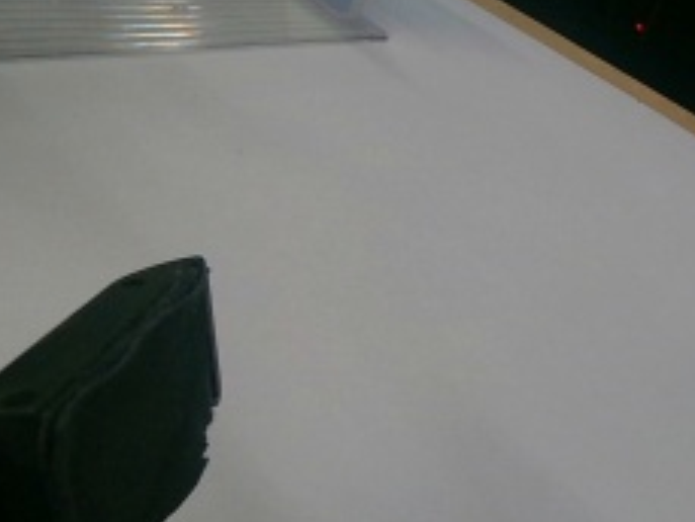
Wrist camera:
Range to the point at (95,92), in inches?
About 12.6 inches from the camera.
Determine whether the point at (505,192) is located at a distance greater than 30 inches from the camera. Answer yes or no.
no
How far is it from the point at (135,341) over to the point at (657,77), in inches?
It's about 83.7 inches.
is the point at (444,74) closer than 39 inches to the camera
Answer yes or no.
yes
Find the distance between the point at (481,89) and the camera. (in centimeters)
41.4 centimeters or so.
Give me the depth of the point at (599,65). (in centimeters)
The depth is 55.8 centimeters.
